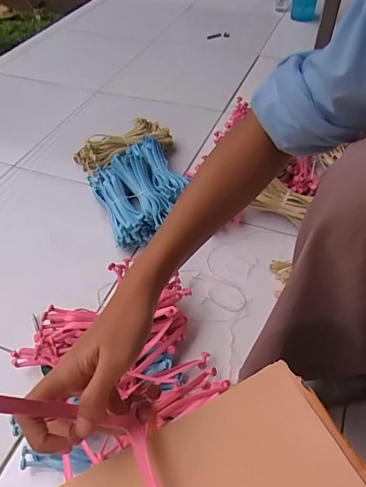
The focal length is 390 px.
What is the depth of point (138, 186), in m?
0.778
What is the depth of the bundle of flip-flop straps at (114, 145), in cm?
92.0
